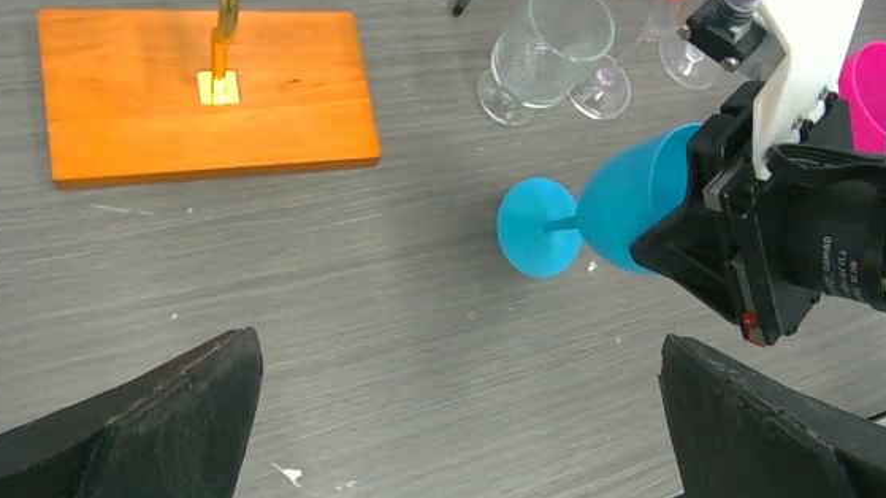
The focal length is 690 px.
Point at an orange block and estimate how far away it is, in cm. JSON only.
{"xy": [132, 127], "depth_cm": 44.2}
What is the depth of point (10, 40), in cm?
44.8
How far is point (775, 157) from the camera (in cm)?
24.9
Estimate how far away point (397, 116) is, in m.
0.534
